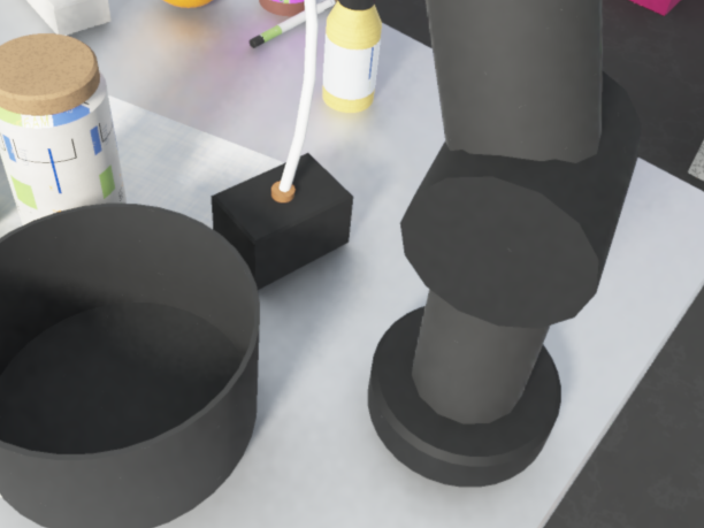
* **the spot at pixel (687, 99) camera range:** 73.2 inches
* **distance camera to the pen at (290, 23):** 31.7 inches
* **range to the pot at (102, 366):** 21.7 inches
* **further back: the jar at (53, 124) or the bottle at (352, 47):** The bottle
* **depth order the spot at pixel (676, 313) vs the spot at pixel (486, 435) - farther:** The spot at pixel (676, 313)
